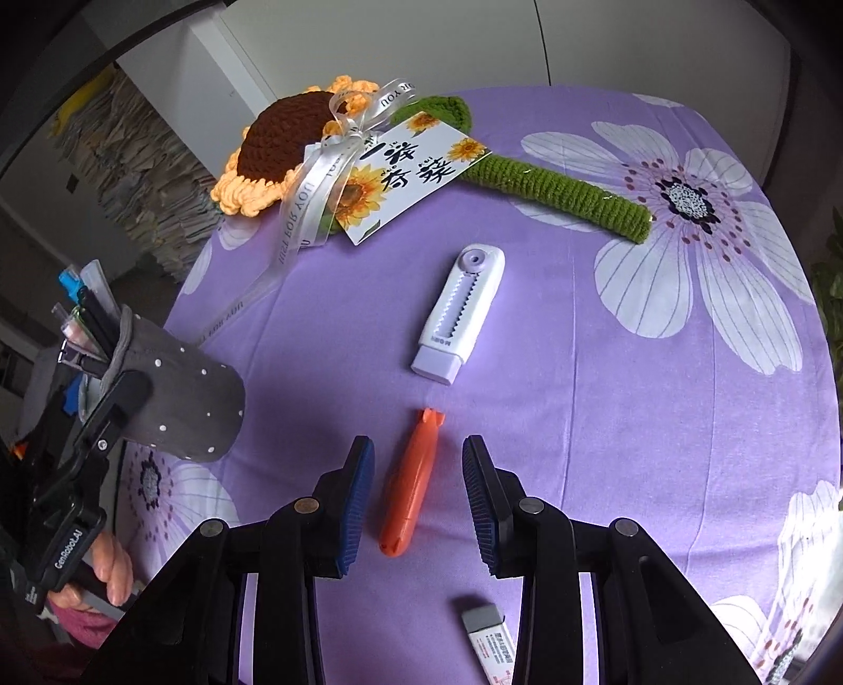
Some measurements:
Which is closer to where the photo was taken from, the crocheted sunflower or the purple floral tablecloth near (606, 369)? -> That would be the purple floral tablecloth.
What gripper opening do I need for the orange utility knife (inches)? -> Around 0.6 inches, I'd say.
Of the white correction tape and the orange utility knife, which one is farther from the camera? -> That's the white correction tape.
